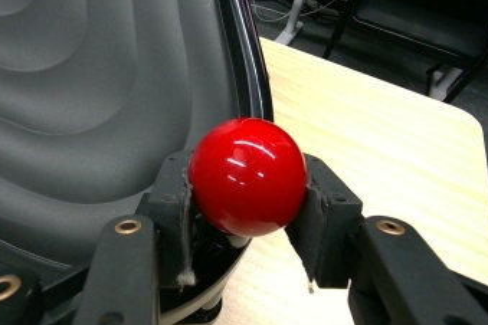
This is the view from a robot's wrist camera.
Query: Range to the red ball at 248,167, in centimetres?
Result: Close to 8.2 centimetres.
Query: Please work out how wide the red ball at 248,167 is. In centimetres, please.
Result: Around 3.2 centimetres across.
